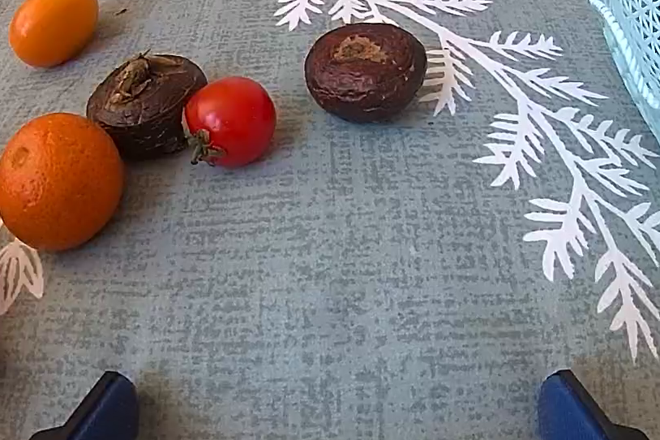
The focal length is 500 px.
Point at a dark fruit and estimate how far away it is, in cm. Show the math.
Pixel: (363, 71)
Edges: (305, 73), (425, 73)
Size in the image = 425 − 305 = 120 px
Physical size ≈ 3.8 cm
Depth = focal length × physical size / size in the image = 500 × 3.8 / 120 = 15.8 cm
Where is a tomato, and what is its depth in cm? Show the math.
Pixel: (233, 111)
Edges: (188, 130), (275, 113)
Size in the image = √((275 − 188)² + (130 − 113)²) = 89 px
Physical size ≈ 2.6 cm
Depth = focal length × physical size / size in the image = 500 × 2.6 / 89 = 14.6 cm
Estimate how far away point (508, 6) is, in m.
0.206
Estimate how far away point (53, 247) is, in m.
0.125
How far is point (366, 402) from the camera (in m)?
0.110
